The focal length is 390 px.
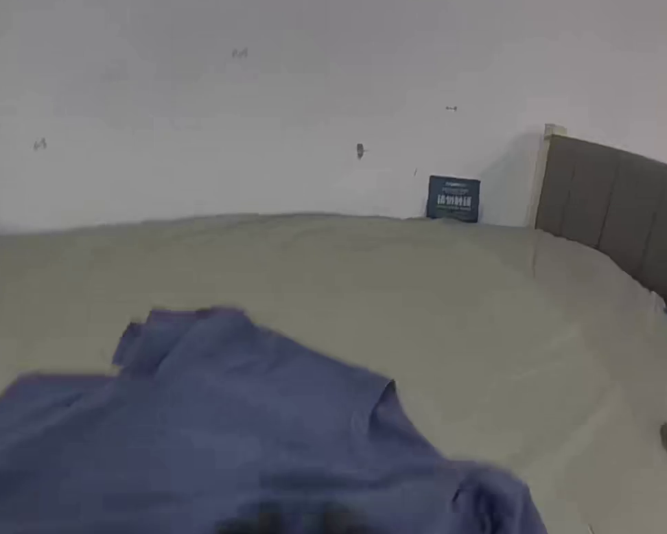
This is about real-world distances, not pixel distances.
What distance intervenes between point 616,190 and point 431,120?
563mm

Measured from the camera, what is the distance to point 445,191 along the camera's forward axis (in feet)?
3.984

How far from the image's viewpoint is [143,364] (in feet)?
1.307

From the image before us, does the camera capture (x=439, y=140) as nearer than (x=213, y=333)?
No

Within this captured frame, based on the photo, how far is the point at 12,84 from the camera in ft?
2.866

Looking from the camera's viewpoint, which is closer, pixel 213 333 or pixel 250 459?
pixel 250 459

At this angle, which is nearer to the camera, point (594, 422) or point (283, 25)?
point (594, 422)

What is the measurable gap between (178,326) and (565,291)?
680 mm

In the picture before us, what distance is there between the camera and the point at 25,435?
10.76 inches

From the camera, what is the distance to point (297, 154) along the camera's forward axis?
3.658 feet

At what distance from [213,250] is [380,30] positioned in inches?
31.19

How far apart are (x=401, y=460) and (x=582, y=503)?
0.618 feet

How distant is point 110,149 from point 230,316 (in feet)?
2.839

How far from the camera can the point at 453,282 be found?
689mm

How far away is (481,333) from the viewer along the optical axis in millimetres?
530

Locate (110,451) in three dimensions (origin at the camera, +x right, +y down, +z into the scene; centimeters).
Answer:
(-19.7, 15.6, 27.8)

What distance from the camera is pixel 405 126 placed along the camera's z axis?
44.53 inches

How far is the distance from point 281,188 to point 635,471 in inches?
41.99

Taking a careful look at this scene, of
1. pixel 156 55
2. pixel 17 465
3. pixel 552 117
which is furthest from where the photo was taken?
pixel 552 117

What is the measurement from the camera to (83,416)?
311mm

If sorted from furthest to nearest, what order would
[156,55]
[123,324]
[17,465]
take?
[156,55] → [123,324] → [17,465]

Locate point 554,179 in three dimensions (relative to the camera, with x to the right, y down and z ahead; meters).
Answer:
(0.673, -0.290, 1.076)

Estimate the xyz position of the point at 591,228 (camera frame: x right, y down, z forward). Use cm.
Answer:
(68.4, -12.8, 90.3)
